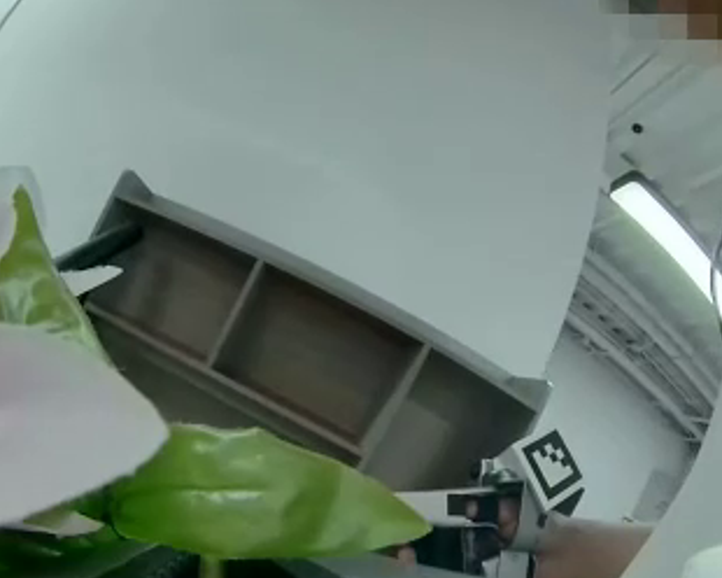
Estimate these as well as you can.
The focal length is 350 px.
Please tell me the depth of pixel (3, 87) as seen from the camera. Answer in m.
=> 0.690 metres.
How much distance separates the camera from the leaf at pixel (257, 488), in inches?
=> 2.9 inches.
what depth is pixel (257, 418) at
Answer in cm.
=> 65.3 centimetres.
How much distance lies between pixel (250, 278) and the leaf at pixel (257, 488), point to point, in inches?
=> 20.5 inches.
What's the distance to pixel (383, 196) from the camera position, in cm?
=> 82.4 centimetres.
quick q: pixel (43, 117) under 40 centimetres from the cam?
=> No.
